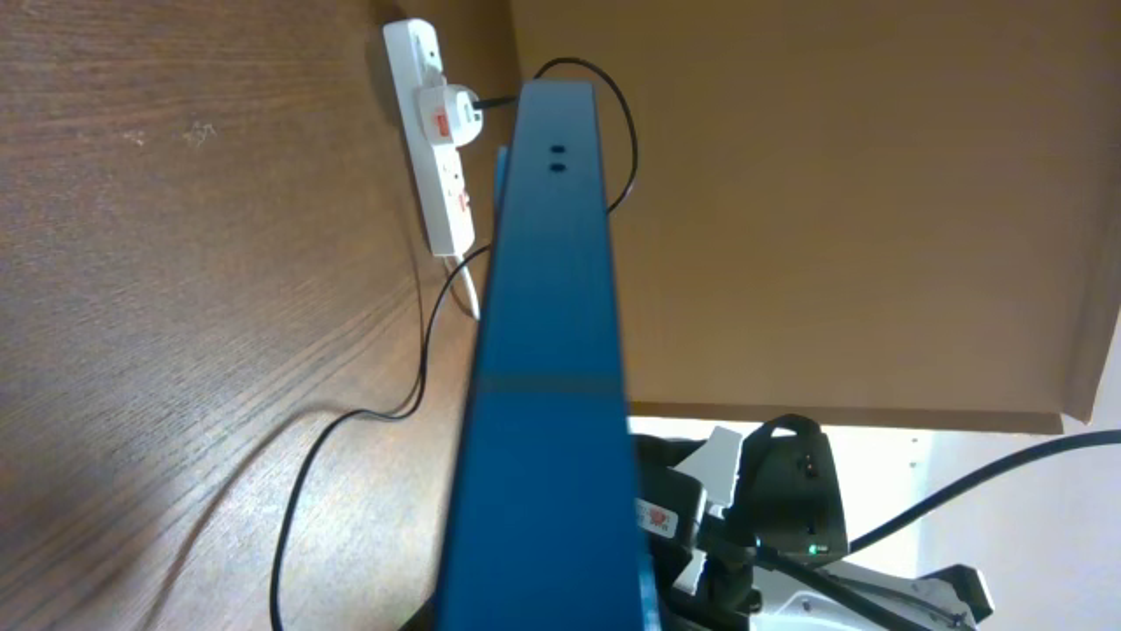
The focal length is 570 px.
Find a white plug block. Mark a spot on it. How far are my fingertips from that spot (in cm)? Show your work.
Where the fingertips would meet: at (556, 518), depth ≈ 9.5 cm
White plug block: at (410, 34), depth ≈ 47.9 cm
Ahead = object depth − fingertip depth = 47.9 − 9.5 = 38.4 cm
Right of the fingertips ≈ -12.7 cm
Down from the fingertips ≈ -27.3 cm
Total distance = √(ahead² + right² + down²) = √(38.4² + (-12.7)² + (-27.3)²) = 48.8 cm
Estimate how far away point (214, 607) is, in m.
0.29
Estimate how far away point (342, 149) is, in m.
0.41
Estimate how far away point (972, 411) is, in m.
0.86
